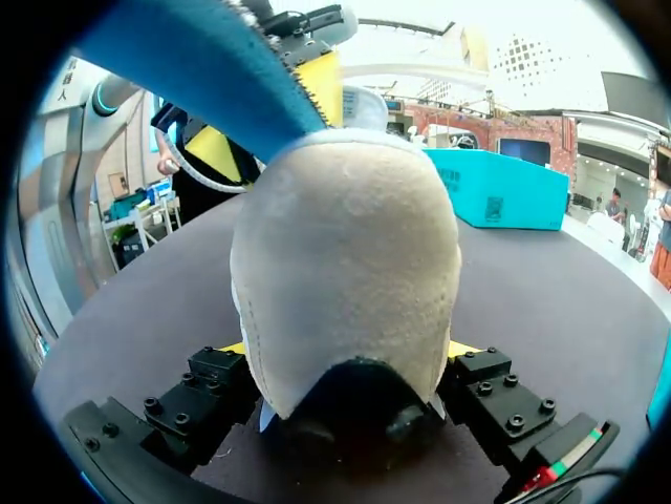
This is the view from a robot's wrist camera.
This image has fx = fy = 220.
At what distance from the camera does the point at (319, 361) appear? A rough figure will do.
6 cm.
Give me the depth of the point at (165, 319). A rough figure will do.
15 cm.
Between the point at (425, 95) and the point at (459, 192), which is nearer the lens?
The point at (459, 192).
